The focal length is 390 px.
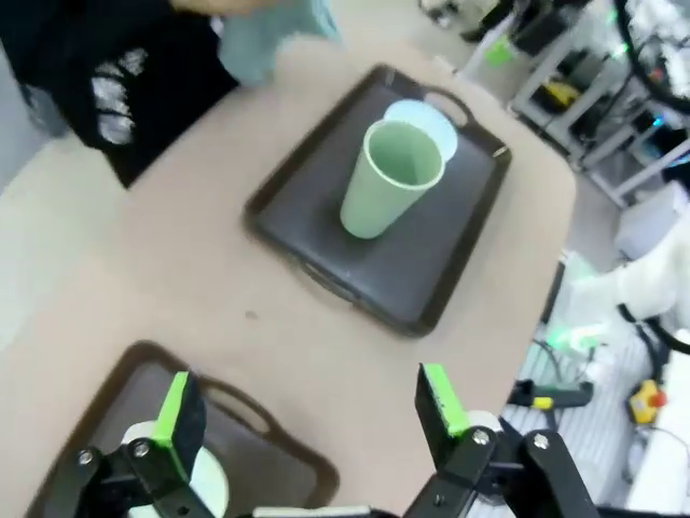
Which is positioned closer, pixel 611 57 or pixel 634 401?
pixel 634 401

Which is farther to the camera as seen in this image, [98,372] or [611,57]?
[611,57]

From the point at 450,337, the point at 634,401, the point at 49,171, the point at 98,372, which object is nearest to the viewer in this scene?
the point at 98,372

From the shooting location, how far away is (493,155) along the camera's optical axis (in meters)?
0.630

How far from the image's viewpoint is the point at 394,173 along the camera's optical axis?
465 mm

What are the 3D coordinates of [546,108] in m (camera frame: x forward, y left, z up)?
(1.840, -1.161, 0.883)

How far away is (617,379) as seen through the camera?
722 mm

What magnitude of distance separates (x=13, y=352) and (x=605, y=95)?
237.4cm

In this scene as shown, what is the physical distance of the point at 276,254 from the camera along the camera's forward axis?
49.5 cm

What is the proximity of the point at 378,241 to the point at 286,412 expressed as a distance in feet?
0.829

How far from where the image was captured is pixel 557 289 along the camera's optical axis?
74.4cm

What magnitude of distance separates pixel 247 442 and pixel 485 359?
0.334 m

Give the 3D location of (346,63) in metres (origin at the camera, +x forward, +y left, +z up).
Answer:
(0.635, -0.017, 0.364)

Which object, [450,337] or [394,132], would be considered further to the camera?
[450,337]

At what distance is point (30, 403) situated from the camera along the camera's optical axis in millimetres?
359

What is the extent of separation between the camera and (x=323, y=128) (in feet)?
1.815

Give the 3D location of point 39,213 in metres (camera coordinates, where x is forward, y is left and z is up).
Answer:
(1.249, 1.201, 0.219)

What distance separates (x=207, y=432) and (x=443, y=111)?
61.2 centimetres

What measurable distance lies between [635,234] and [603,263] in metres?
0.264

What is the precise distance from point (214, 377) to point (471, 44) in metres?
2.502

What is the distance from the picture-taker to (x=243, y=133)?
54.3 cm

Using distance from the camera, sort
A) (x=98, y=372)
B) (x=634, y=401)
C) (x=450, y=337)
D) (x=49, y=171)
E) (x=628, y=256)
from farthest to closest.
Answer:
(x=628, y=256) > (x=49, y=171) > (x=634, y=401) > (x=450, y=337) > (x=98, y=372)

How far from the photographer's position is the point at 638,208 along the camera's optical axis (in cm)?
173.4
